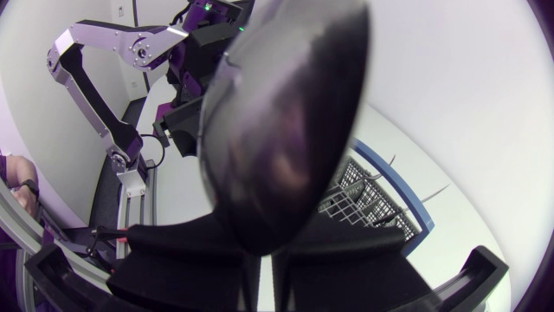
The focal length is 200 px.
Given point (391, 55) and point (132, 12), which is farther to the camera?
point (132, 12)

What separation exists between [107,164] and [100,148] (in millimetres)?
168

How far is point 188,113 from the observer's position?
178 millimetres

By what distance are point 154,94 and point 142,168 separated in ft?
2.13

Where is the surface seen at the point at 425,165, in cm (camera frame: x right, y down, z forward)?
(53.6, 6.8, 51.7)

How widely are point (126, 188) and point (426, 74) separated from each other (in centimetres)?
98.2

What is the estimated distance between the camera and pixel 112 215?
3.411ft

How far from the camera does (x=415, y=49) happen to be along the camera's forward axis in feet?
1.68

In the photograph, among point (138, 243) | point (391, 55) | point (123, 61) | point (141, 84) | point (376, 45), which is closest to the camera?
point (138, 243)

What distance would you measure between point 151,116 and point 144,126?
6.9 centimetres

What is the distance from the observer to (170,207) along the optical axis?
401 millimetres

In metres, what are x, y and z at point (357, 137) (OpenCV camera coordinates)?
(0.304, -0.030, 0.627)

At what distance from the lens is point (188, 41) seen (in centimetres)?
15.4

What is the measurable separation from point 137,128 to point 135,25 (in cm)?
223.4

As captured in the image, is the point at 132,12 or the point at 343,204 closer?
the point at 343,204

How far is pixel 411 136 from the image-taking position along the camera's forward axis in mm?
643

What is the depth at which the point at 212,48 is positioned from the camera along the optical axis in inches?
6.06

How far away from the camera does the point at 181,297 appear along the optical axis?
0.086ft

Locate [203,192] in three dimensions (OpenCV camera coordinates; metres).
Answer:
(-0.155, 0.111, 0.440)

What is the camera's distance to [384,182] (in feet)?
1.55

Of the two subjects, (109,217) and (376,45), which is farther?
(109,217)

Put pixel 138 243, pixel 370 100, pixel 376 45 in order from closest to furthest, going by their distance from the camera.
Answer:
pixel 138 243 → pixel 376 45 → pixel 370 100

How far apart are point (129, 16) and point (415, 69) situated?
2.94m
